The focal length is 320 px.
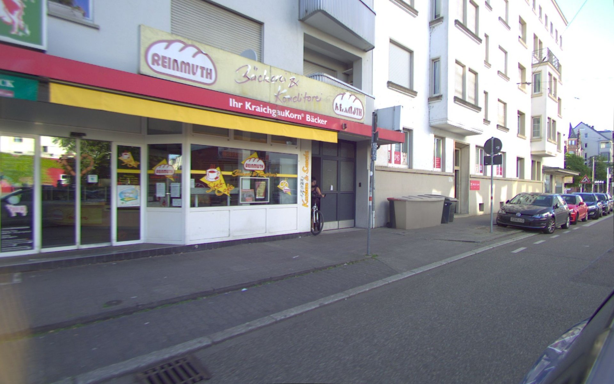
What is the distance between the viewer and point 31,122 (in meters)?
5.87

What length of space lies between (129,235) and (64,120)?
258 cm

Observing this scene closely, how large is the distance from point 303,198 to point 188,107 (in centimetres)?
430

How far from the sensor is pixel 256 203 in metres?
9.84

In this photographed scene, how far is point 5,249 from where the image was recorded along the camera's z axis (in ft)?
18.5

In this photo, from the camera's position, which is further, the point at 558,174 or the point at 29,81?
the point at 558,174

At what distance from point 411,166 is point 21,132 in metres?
11.8

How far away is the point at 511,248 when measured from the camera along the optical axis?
8216mm

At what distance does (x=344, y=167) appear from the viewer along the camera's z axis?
11253mm

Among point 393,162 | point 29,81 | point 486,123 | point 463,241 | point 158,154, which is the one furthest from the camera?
point 486,123

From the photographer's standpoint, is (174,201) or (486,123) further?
(486,123)

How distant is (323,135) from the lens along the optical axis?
812cm

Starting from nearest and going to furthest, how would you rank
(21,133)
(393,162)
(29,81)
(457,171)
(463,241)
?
(29,81) → (21,133) → (463,241) → (393,162) → (457,171)

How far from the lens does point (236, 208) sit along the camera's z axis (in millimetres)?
7772

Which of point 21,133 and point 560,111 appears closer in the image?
point 21,133

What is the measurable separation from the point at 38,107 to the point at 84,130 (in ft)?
2.61

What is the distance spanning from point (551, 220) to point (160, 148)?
45.8 ft

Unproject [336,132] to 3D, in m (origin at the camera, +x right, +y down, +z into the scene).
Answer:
(1.07, -1.70, 10.13)

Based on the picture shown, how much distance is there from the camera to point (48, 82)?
458cm

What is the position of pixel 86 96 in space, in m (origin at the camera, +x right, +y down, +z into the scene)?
(-3.30, -1.34, 4.83)

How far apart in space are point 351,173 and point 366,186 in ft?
2.46

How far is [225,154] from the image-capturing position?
11200 mm

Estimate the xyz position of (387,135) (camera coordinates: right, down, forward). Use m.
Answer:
(2.62, -1.58, 9.87)
